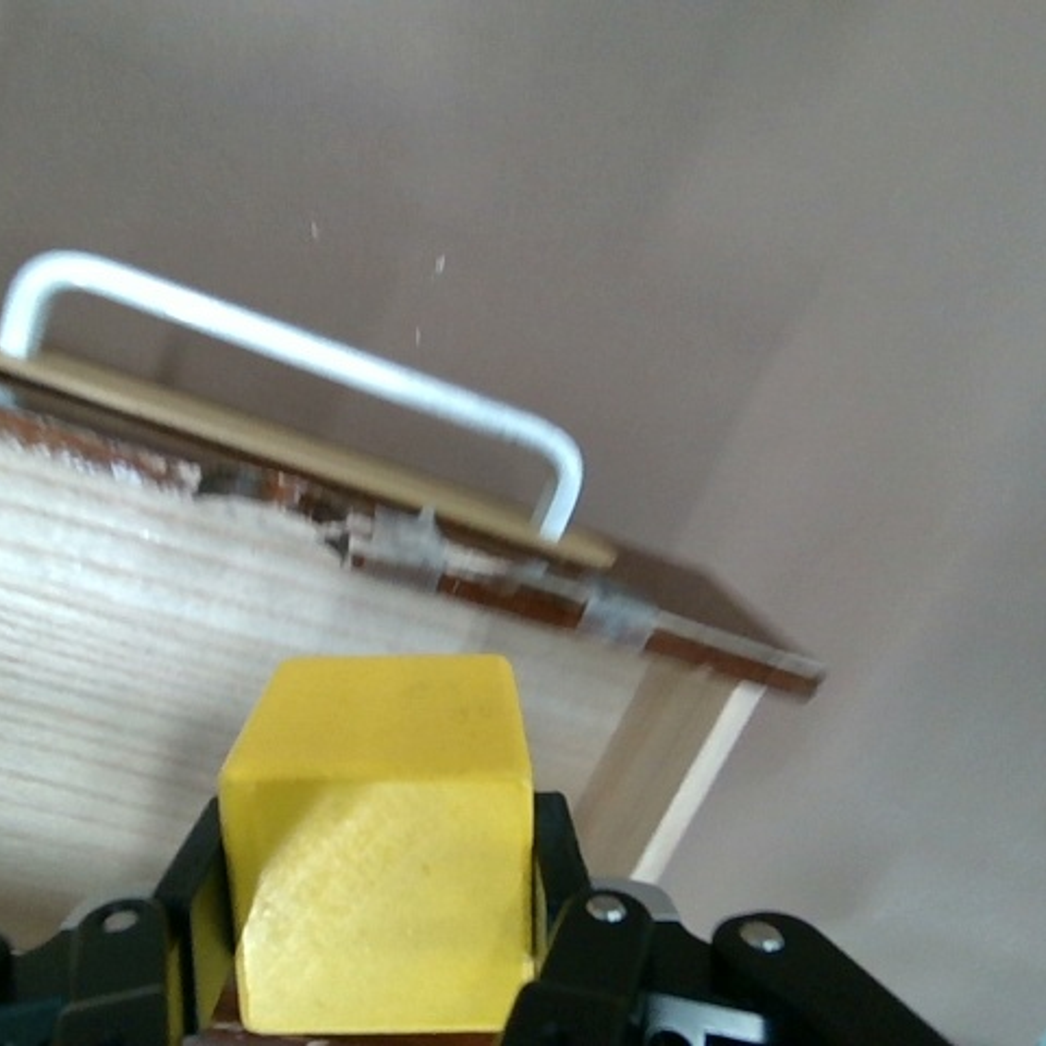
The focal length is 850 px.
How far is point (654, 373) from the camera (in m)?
0.40
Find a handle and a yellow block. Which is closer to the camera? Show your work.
Handle: at (51, 273), depth ≈ 21.1 cm
Yellow block: at (375, 783), depth ≈ 13.2 cm
Compare the depths: 13.2 < 21.1
Answer: yellow block
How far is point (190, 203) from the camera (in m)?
0.35
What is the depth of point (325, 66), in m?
0.33
